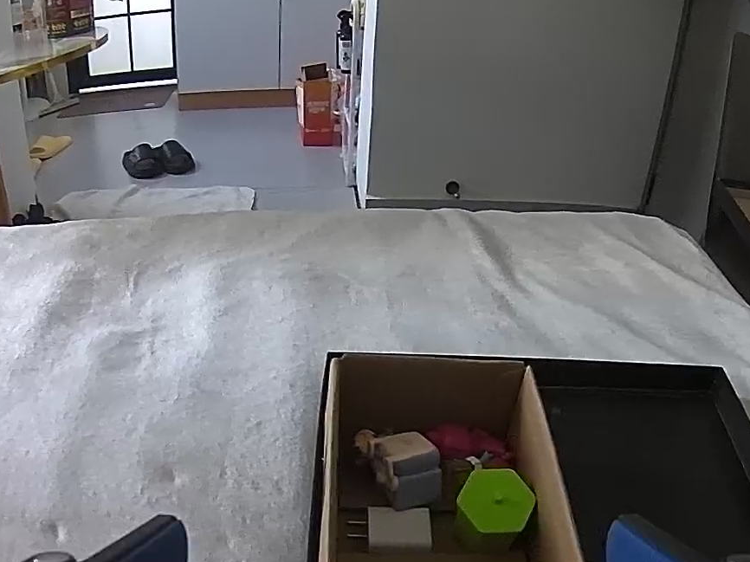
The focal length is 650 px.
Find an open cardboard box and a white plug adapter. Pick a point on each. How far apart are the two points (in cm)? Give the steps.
Open cardboard box: pixel (546, 483), depth ≈ 41.1 cm
White plug adapter: pixel (399, 531), depth ≈ 43.2 cm
Gap in the image plane ≈ 10.3 cm
Depth gap = 43.2 - 41.1 = 2.1 cm
Straight-line distance = sqrt(gap in the image plane^2 + depth gap^2) = sqrt(10.3^2 + 2.1^2) = 10.5 cm
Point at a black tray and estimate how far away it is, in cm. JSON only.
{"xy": [737, 414], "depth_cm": 54.9}
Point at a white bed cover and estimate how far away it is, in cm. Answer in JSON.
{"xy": [61, 353], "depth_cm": 60.2}
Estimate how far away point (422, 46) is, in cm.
153.5
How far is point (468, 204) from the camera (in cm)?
184.1
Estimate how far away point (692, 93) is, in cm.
157.2
